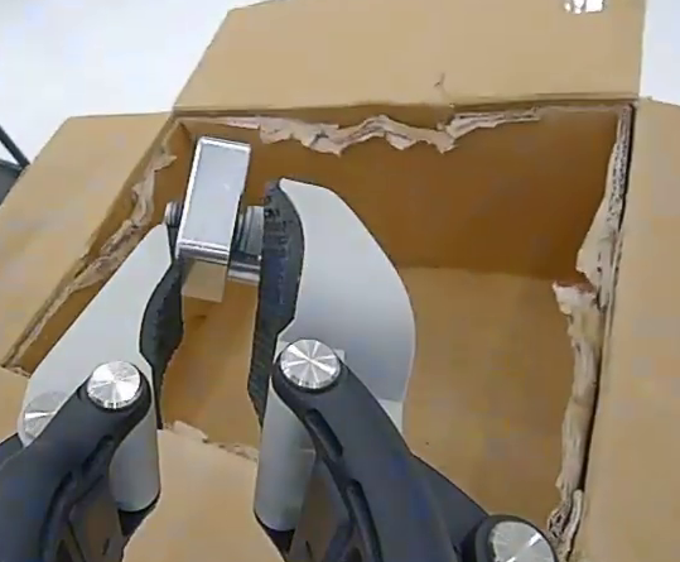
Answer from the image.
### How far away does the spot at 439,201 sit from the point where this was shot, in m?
0.428 m.

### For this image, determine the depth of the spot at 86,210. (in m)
0.402 m.

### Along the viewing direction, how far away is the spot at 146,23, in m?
2.546 m.

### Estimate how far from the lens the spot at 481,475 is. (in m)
0.388 m.

